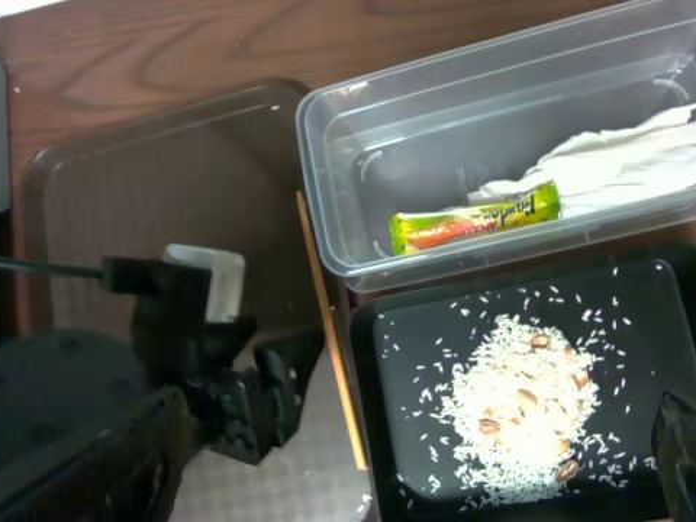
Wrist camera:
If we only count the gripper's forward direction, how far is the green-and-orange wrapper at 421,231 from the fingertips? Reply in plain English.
Still 27.5 cm.

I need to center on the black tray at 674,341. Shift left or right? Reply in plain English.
Confirmed: right.

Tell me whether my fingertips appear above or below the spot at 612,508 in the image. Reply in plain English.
The fingertips appear above the spot at 612,508 in the image.

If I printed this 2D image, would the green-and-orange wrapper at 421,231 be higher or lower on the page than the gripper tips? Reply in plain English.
In the 2D image, the green-and-orange wrapper at 421,231 appears higher than the gripper tips.

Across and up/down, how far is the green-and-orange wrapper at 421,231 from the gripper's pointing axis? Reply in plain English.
You'd move 0.3 cm right and 6.3 cm down.

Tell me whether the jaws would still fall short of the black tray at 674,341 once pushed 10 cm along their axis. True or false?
True.

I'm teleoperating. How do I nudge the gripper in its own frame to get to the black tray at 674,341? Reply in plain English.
Go 19.9 cm right, 13.7 cm down and 23.2 cm forward.

